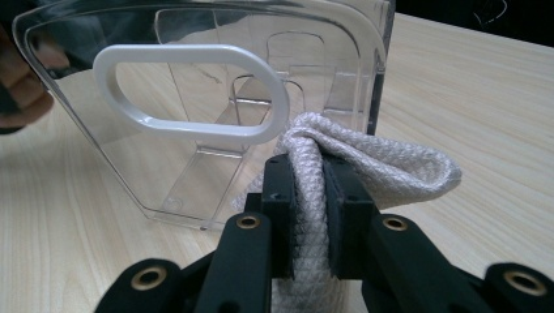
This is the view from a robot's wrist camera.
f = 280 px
What's the range from the camera to pixel column 324, row 140, in inches? -> about 3.9 inches
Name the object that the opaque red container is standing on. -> The container is clear, not opaque red; it's on a wood-grain surface.
What's the range from the camera to the white cloth at column 374, row 163, in inches? -> about 3.8 inches
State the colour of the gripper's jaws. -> The gripper's jaws are black.
How far from the camera would you say pixel column 541, row 181 is, in inches? -> about 7.9 inches
Please compare pixel column 387, row 235 and pixel column 41, row 151 and say which is nearer to the camera. -> pixel column 387, row 235
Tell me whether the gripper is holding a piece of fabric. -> Yes, it is.
